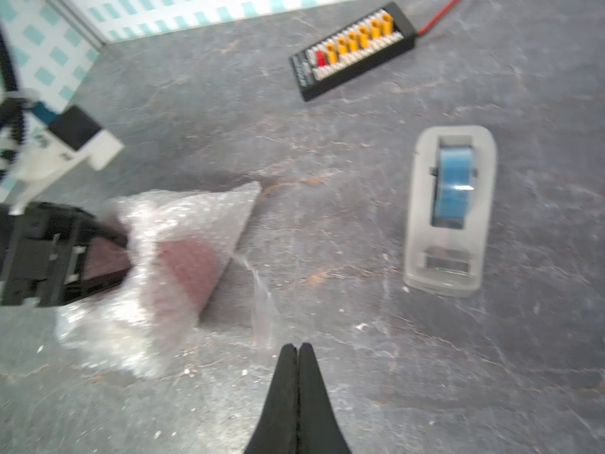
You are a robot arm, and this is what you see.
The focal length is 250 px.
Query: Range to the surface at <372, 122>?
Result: 28.3 centimeters
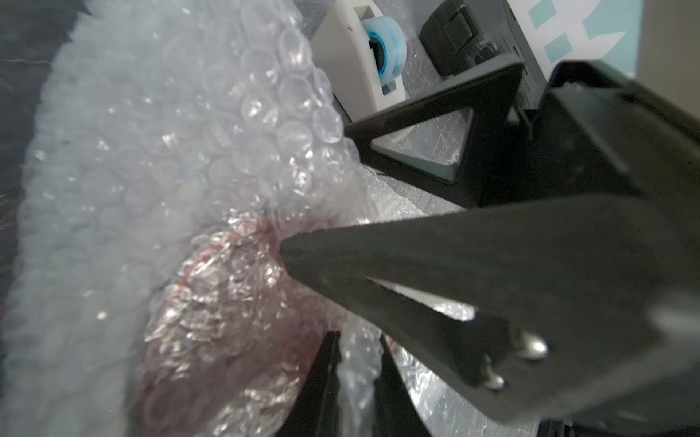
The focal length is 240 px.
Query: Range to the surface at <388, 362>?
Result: 7.5 centimeters
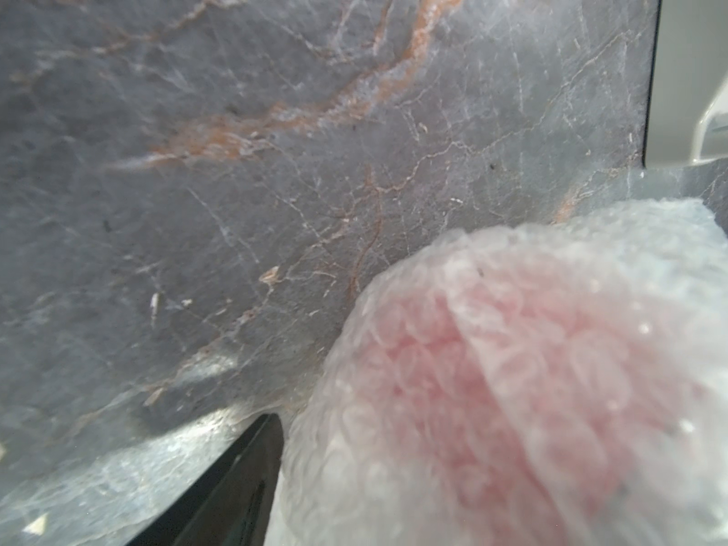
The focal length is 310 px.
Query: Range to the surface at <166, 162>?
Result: 8.4 centimeters
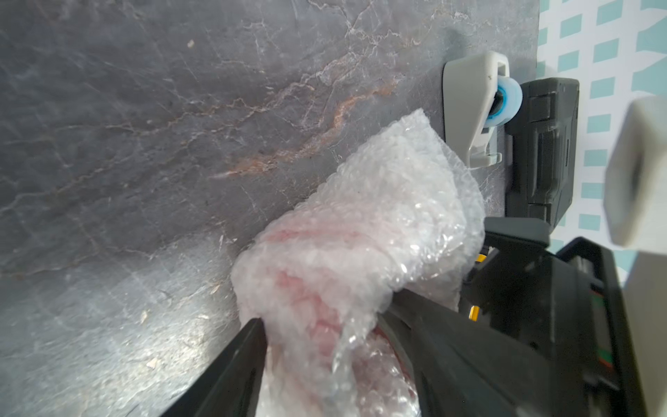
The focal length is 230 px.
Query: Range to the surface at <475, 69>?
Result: 24.1 centimeters
